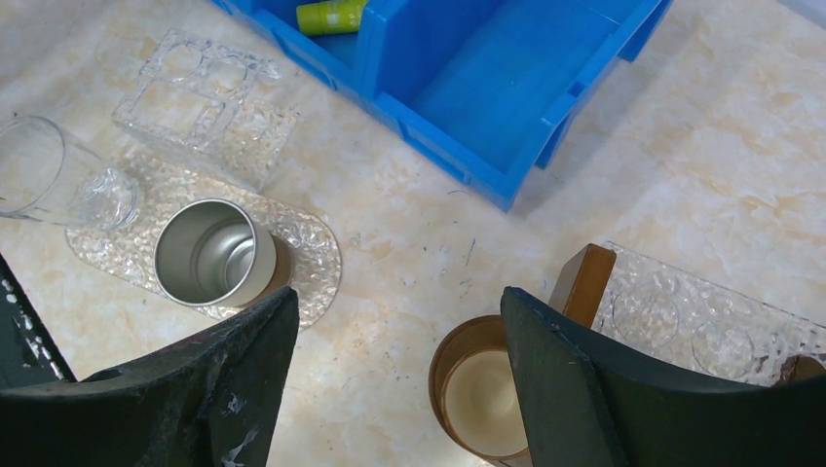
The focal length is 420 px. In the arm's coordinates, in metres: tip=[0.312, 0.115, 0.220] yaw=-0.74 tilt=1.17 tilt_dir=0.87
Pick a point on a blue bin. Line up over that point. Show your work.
Blue bin: pixel (474, 73)
Where the gripper would land: (430, 335)
Offset right in the image ≈ 0.045 m
Offset up in the image ≈ 0.241 m
Image right, in the arm's axes = (cos(yaw), sin(yaw)) = (cos(-0.74), sin(-0.74)) = (0.738, -0.674)
Image up, in the arm's axes = (-sin(yaw), cos(yaw)) = (0.674, 0.738)
Move = offset right × image right + offset up × image up = 0.045 × (0.738, -0.674) + 0.241 × (0.674, 0.738) = (0.196, 0.148) m
Target = tip + move = (0.312, 0.115) + (0.196, 0.148) = (0.508, 0.263) m
Length of the move = √(0.196² + 0.148²) = 0.246 m
Already lined up (within 0.02 m)? 0.246 ≥ 0.02, so no
